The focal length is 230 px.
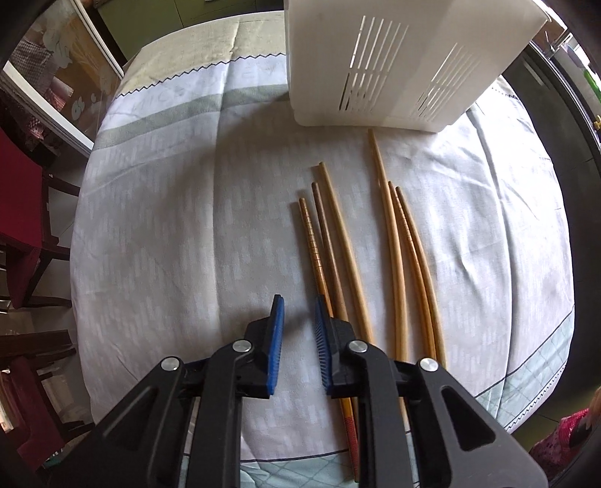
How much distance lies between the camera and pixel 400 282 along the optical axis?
0.134m

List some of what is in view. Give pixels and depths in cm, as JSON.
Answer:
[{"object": "tabletop", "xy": [169, 210], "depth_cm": 14.1}, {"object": "white bin", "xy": [394, 64], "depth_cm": 9.0}]

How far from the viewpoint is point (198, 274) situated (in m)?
0.135

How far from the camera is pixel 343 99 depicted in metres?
0.124

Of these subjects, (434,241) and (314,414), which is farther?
(434,241)

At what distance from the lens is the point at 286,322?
133 millimetres

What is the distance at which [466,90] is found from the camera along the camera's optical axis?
0.322 feet

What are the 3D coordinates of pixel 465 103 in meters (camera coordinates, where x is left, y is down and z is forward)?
(-0.120, -0.103, 0.112)

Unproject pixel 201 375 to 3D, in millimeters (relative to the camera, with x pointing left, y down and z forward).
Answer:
(34, 46, 66)

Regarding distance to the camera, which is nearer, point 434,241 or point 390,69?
point 390,69

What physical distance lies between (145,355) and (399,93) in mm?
246

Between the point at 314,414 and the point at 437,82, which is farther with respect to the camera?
the point at 314,414

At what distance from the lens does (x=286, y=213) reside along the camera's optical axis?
0.143 metres

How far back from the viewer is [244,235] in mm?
140

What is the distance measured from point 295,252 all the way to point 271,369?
0.257 feet

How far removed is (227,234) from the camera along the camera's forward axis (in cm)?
14.0

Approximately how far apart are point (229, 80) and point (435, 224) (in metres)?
0.209

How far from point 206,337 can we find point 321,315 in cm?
7.9
